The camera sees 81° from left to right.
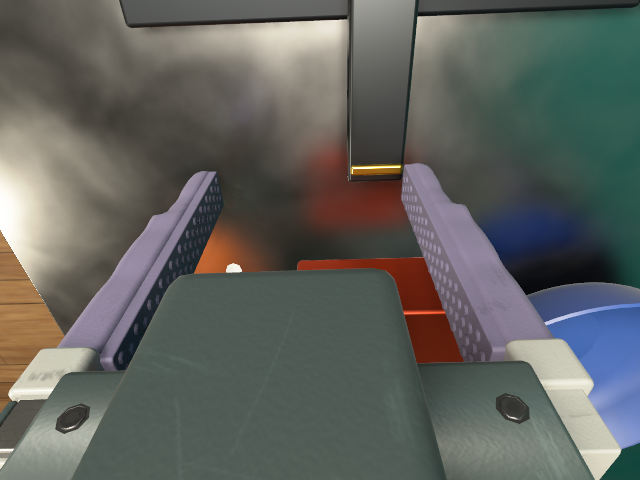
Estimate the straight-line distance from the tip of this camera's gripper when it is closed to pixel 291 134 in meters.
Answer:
0.04

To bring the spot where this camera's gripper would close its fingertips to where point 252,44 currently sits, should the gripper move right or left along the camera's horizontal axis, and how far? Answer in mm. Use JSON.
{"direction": "left", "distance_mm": 26}

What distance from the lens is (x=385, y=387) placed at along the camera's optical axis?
0.117 feet

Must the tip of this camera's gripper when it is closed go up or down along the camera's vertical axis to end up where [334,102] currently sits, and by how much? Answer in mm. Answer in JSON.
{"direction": "up", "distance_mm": 42}

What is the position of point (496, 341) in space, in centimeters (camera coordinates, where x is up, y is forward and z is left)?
(-2.2, 8.0, -3.8)

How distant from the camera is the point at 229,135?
19.0 cm

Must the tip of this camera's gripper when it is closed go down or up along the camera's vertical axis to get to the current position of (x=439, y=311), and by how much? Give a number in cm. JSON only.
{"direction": "down", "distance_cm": 5.1}

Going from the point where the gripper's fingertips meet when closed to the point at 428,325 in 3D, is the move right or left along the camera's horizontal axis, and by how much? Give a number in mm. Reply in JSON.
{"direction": "right", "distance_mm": 45}

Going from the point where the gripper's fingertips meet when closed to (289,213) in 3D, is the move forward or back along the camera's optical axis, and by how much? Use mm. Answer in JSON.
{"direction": "forward", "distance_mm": 49}

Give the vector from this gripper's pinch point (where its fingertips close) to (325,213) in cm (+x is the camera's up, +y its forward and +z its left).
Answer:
(-0.9, 4.9, -0.7)

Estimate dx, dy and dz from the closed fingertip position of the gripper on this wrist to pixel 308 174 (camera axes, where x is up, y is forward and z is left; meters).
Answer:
(0.011, 0.035, 0.002)

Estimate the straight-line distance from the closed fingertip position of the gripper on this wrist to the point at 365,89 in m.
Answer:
0.05

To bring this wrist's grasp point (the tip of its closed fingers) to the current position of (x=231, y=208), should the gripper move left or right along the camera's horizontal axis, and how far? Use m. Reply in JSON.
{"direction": "left", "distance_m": 0.047}

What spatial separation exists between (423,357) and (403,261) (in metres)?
0.04

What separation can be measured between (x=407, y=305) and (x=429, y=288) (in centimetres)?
1.4

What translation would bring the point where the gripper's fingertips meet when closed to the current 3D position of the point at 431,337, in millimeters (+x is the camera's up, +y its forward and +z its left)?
(-63, -20, -48)

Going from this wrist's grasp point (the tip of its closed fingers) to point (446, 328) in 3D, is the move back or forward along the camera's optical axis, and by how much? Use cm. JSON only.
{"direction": "back", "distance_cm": 2.3}

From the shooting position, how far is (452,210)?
0.411 ft

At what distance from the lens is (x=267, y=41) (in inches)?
6.55

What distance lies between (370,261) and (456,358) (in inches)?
2.09
